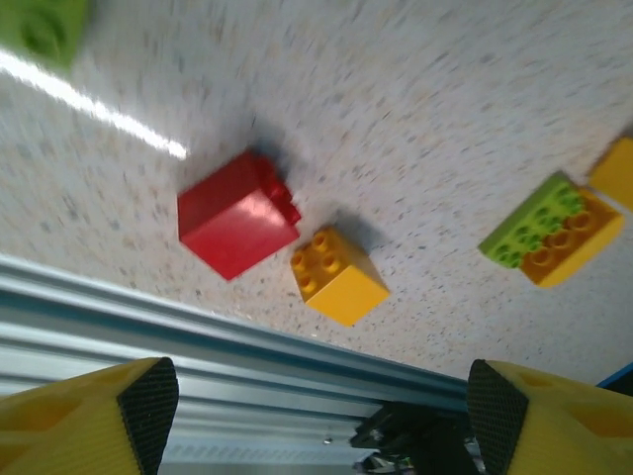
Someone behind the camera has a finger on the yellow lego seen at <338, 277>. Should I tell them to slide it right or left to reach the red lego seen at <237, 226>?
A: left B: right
A
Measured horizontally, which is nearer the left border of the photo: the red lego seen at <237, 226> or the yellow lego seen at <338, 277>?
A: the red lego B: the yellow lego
A
